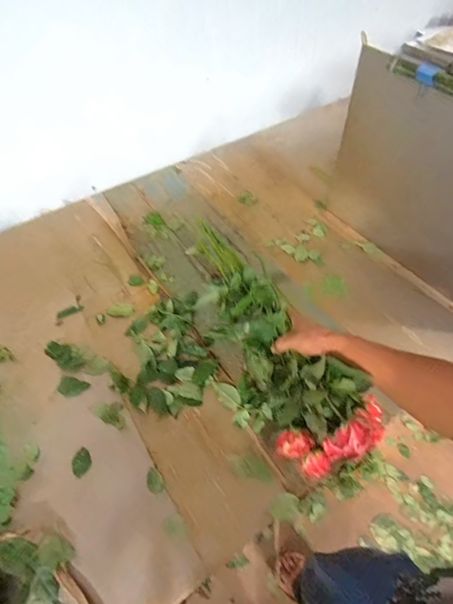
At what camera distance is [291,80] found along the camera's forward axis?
1.62 m

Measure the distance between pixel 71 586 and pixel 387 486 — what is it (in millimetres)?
1079

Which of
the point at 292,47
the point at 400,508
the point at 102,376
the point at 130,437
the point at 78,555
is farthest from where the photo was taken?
the point at 292,47

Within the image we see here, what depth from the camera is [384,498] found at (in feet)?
3.79

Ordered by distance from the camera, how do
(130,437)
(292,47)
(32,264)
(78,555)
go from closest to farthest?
(78,555) → (130,437) → (32,264) → (292,47)

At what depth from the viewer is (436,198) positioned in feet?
1.99

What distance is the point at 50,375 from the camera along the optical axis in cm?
68.1

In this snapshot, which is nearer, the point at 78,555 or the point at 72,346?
the point at 78,555

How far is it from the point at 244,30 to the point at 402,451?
5.971 feet

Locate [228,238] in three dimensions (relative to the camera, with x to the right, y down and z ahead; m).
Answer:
(0.005, -0.173, 0.904)

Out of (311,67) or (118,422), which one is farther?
(311,67)

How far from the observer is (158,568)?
500 mm

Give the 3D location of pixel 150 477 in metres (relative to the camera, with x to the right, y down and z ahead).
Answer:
(-0.131, 0.300, 0.567)

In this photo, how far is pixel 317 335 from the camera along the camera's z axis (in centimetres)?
55.1

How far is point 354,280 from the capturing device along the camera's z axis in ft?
2.63

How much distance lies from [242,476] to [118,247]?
2.123 feet

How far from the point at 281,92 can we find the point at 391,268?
4.282ft

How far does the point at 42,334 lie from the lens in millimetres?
742

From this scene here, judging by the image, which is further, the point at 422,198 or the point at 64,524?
the point at 422,198

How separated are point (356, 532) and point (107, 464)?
37.86 inches

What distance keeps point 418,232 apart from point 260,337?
39.4 cm

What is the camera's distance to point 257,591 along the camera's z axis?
1.03 meters

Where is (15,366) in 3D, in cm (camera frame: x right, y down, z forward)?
(-44.6, 13.6, 70.0)
